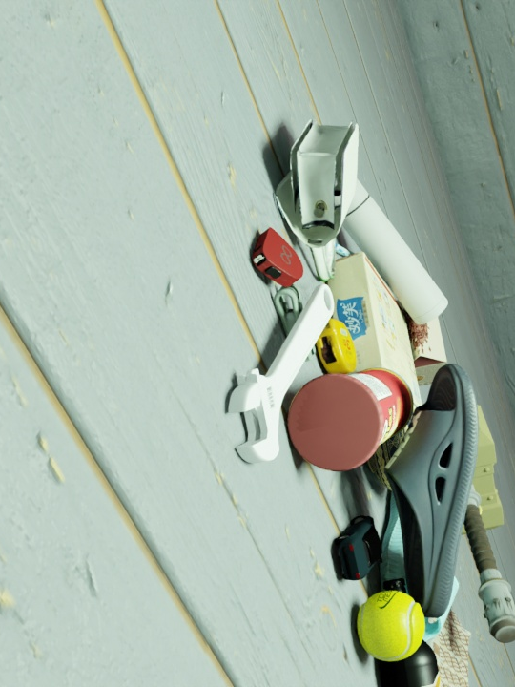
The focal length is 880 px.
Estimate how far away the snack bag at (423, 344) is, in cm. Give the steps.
Edges: (404, 307), (424, 393)
Real span across the view ≈ 13.0 cm
Span in pixels = sqrt((424 - 404)^2 + (393 - 307)^2) = 88 px
Distance from the camera = focal length * real span / span in pixels = 880 * 13.0 / 88 = 130.0 cm
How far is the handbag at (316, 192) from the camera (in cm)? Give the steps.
Edges: (357, 126), (314, 274)
Real span across the view ≈ 17.2 cm
Span in pixels = sqrt((357 - 314)^2 + (274 - 126)^2) = 154 px
Distance from the camera = focal length * real span / span in pixels = 880 * 17.2 / 154 = 98.3 cm
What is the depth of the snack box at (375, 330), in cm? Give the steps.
Edges: (357, 252), (414, 409)
Real span across the view ≈ 20.9 cm
Span in pixels = sqrt((414 - 357)^2 + (409 - 252)^2) = 167 px
Distance from the camera = focal length * real span / span in pixels = 880 * 20.9 / 167 = 110.1 cm
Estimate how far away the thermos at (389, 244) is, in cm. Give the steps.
Edges: (351, 203), (438, 317)
Real span across the view ≈ 18.9 cm
Span in pixels = sqrt((438 - 351)^2 + (317 - 203)^2) = 143 px
Distance from the camera = focal length * real span / span in pixels = 880 * 18.9 / 143 = 116.3 cm
